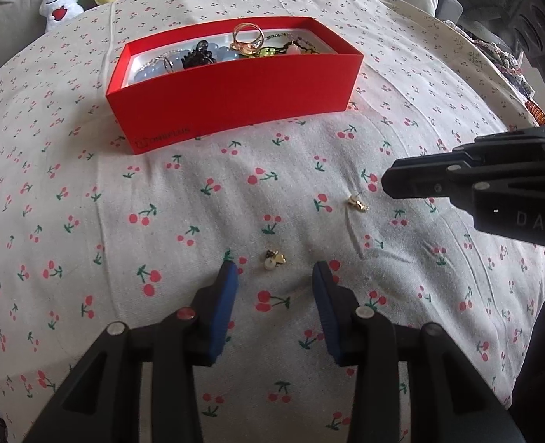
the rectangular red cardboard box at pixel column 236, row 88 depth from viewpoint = 13.4 cm
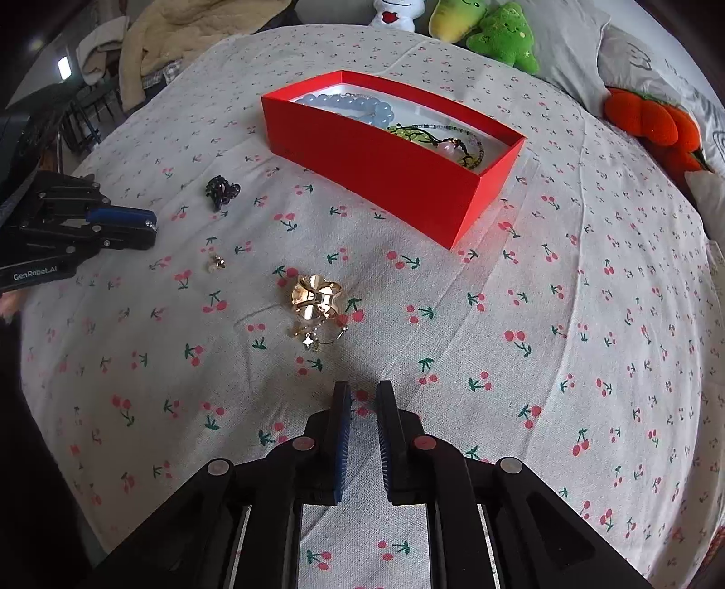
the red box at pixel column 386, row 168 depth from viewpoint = 14.4 cm
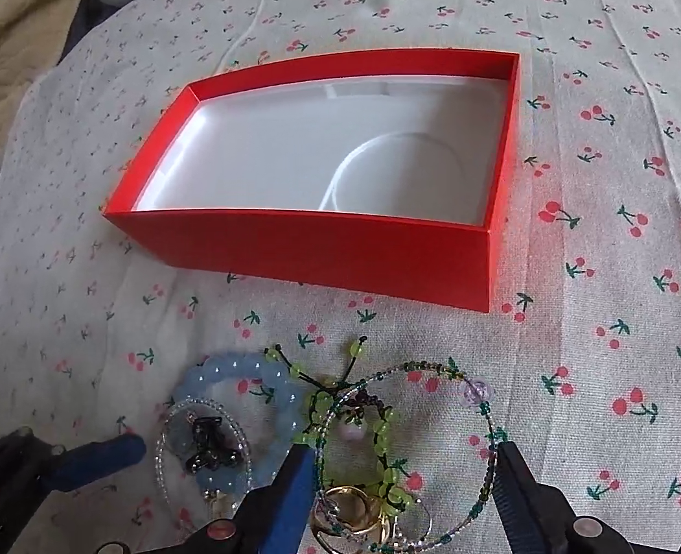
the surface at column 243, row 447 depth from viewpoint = 15.4 cm
